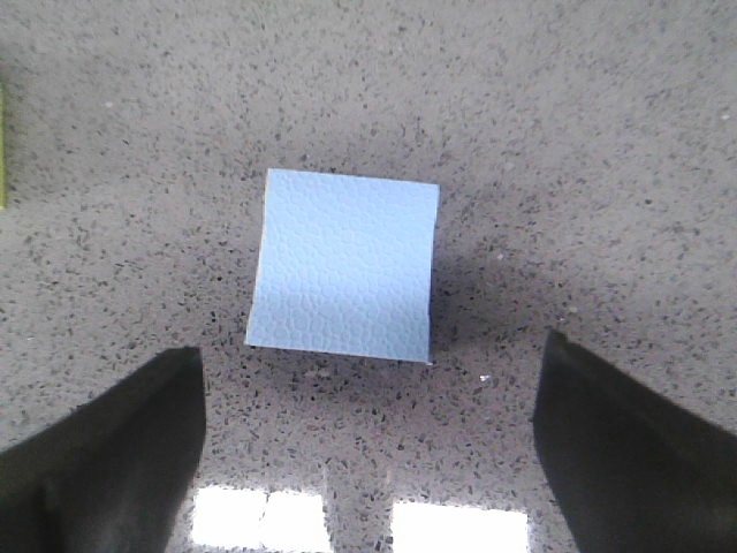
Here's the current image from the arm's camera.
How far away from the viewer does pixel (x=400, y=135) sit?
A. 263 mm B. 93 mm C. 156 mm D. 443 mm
A

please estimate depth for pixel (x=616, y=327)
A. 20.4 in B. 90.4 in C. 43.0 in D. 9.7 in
D

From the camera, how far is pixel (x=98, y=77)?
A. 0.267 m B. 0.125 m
A

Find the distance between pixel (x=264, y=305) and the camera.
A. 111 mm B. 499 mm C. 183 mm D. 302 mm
C

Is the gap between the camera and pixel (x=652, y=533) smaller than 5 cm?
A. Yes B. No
B

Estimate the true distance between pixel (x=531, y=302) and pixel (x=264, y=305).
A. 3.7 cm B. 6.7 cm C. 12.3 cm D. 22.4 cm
C

